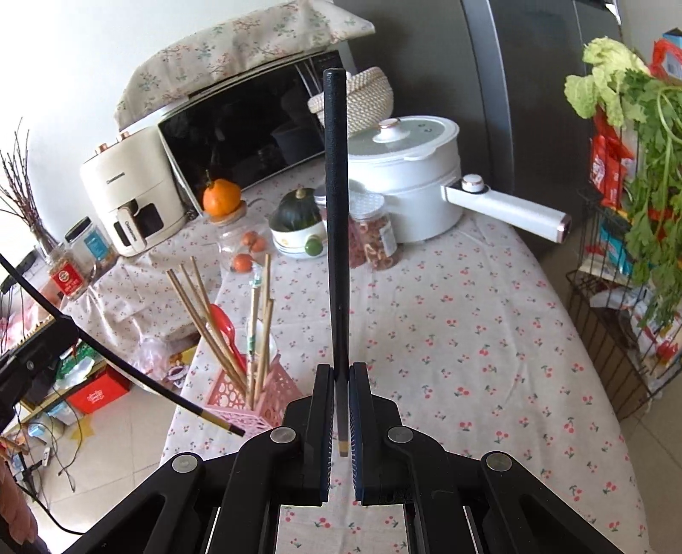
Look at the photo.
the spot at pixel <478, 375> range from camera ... 14 inches
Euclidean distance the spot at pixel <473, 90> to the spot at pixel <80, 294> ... 44 inches
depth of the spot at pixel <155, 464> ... 27 inches
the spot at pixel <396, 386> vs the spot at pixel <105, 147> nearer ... the spot at pixel <396, 386>
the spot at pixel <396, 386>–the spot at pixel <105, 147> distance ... 34 inches
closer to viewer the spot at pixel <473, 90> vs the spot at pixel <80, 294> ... the spot at pixel <473, 90>
